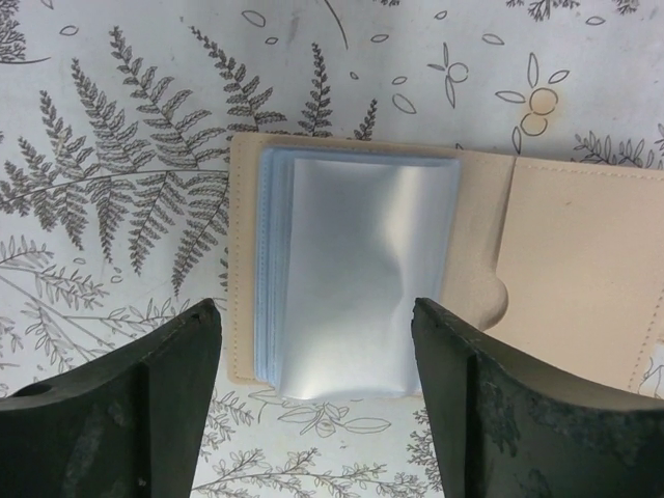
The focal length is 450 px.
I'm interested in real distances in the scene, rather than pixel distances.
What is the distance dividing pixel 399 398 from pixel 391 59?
13.7 cm

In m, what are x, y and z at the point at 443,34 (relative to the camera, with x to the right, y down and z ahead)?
(0.038, -0.073, 0.153)

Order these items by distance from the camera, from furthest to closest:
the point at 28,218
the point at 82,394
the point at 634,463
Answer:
the point at 28,218
the point at 82,394
the point at 634,463

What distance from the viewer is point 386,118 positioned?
16.2cm

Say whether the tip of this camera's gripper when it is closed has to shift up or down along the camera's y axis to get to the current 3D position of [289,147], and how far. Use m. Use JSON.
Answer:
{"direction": "up", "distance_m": 0.057}

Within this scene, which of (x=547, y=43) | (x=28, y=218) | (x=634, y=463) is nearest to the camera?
(x=634, y=463)

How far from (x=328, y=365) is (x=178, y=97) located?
117mm

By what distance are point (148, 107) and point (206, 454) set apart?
0.516ft

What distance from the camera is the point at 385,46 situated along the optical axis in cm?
15.5

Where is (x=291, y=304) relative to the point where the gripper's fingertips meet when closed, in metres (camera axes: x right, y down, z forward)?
(-0.011, 0.001, 0.024)

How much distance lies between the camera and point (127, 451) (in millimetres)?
76

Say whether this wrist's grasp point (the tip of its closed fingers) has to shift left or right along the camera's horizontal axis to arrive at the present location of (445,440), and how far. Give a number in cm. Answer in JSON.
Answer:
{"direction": "right", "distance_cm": 3.4}

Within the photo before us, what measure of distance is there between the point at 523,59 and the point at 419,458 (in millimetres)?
169

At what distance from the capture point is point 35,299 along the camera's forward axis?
189 millimetres

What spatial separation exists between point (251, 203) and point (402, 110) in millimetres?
65

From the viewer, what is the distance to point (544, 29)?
15.1cm

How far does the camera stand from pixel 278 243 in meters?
0.172

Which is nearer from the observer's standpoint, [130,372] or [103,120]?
[130,372]

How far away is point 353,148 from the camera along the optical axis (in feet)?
0.540

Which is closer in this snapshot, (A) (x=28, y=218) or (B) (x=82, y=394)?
(B) (x=82, y=394)

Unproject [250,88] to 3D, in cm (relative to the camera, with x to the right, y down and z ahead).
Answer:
(-2.9, -5.7, 16.0)

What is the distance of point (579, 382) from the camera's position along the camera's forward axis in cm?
8.1

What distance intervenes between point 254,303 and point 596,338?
0.137 meters

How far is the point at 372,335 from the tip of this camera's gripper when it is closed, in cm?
3.6

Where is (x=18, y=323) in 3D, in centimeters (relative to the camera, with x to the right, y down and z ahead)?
(-13.9, 3.3, 19.3)

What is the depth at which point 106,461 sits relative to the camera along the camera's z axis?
6.9 cm

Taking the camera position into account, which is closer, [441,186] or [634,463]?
[634,463]
